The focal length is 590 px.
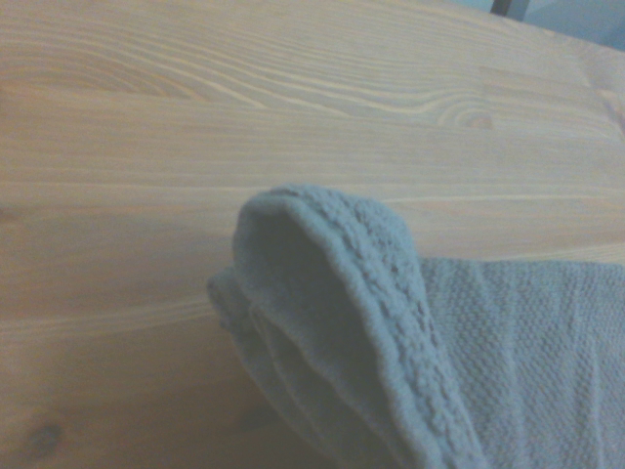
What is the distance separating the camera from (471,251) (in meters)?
0.33

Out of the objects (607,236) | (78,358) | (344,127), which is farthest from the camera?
(607,236)

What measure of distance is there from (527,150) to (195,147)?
23.8 cm

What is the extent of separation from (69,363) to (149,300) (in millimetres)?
36

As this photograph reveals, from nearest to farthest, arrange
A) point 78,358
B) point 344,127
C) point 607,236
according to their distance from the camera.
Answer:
1. point 78,358
2. point 344,127
3. point 607,236

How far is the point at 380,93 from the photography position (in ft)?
1.07

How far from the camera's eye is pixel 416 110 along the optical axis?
340 mm

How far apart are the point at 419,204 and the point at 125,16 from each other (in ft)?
0.56

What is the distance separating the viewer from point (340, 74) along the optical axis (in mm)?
313

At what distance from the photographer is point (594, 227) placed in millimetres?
411

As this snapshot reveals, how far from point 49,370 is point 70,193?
0.06m

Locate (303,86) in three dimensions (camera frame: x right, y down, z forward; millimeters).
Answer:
(-3, -78, 296)

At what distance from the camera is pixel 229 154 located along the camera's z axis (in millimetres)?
261

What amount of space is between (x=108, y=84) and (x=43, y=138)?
0.04m

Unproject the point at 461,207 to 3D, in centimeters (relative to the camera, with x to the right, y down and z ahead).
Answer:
(8.7, -2.0, 34.0)

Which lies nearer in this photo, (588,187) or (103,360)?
(103,360)

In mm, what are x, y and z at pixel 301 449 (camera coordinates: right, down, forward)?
(-3, 84, 240)

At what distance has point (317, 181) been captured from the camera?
286 millimetres

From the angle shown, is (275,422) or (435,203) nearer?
(275,422)

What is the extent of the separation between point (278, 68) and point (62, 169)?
0.12 meters

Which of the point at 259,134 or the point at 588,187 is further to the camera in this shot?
the point at 588,187

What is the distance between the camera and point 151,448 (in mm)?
210

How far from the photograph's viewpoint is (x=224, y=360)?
0.23m
